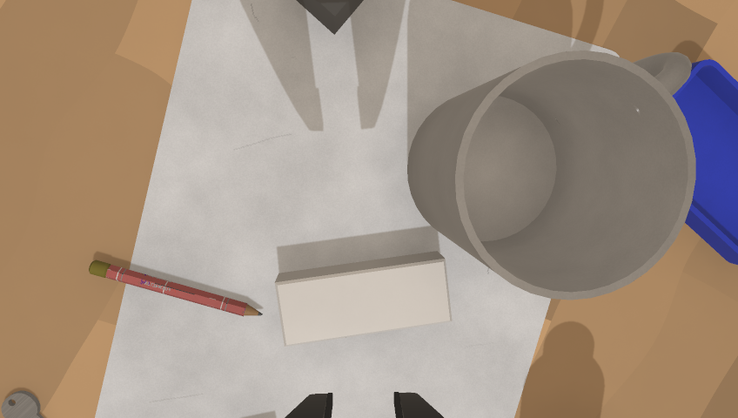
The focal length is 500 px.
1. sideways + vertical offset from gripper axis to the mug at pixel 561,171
11.2 centimeters to the right and 6.9 centimeters up
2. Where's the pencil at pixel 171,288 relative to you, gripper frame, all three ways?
10.5 centimeters to the left, 0.5 centimeters up and 11.8 centimeters forward
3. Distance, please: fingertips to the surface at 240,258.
14.7 centimeters
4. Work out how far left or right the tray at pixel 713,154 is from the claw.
20.8 centimeters to the right
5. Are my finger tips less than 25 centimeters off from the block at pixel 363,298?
yes
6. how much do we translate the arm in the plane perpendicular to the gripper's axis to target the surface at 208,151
8.5 centimeters to the left and 8.0 centimeters up
